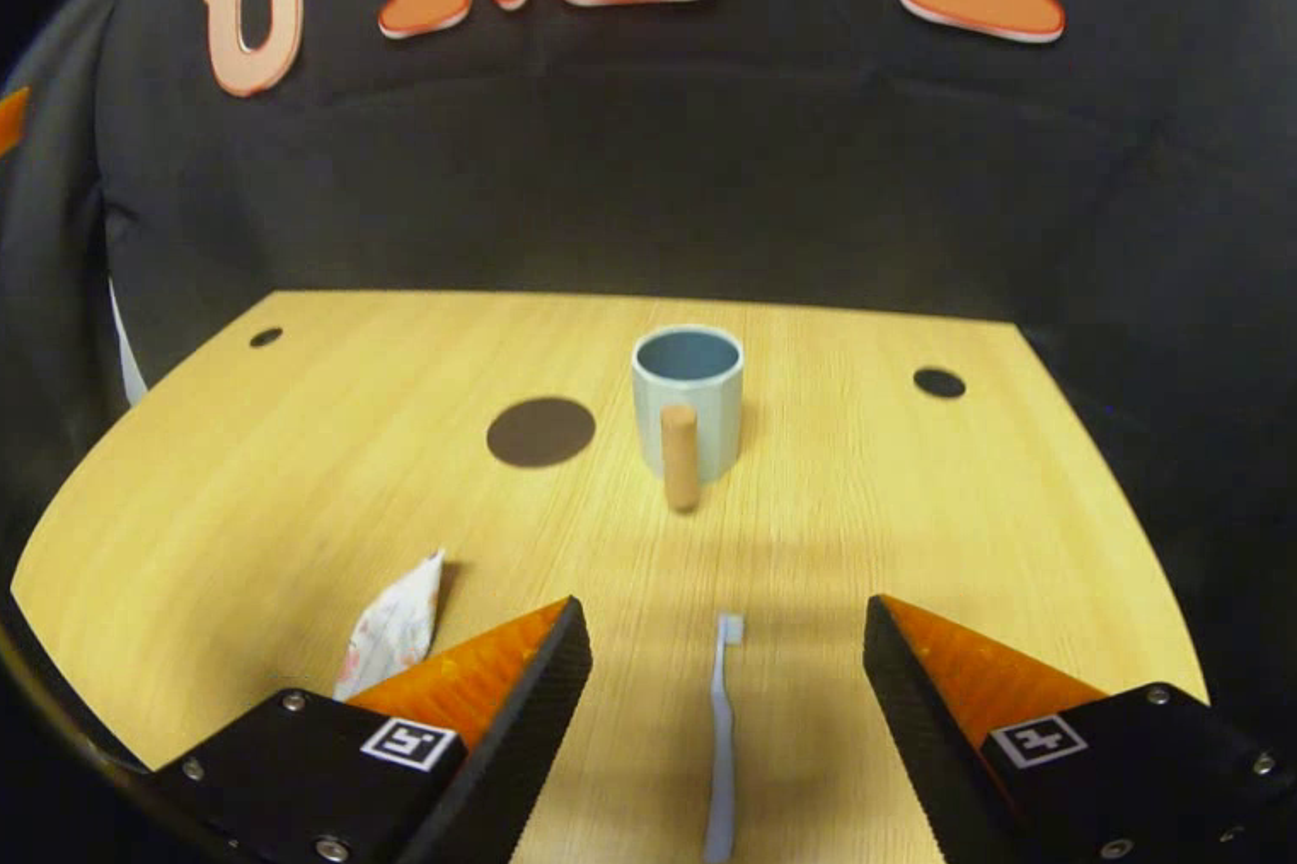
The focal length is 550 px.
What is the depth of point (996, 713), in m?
0.078
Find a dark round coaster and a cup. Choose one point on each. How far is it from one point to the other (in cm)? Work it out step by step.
Dark round coaster: pixel (544, 430), depth ≈ 40.7 cm
Cup: pixel (687, 358), depth ≈ 38.3 cm
Offset in the image plane ≈ 12.8 cm
Depth offset = 40.7 - 38.3 = 2.4 cm
Total distance = √(offset in the image plane² + depth offset²) = √(12.8² + 2.4²) = 13.0 cm
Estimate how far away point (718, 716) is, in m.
0.223
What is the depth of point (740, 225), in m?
0.568
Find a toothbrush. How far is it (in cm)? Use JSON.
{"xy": [733, 622], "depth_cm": 27.3}
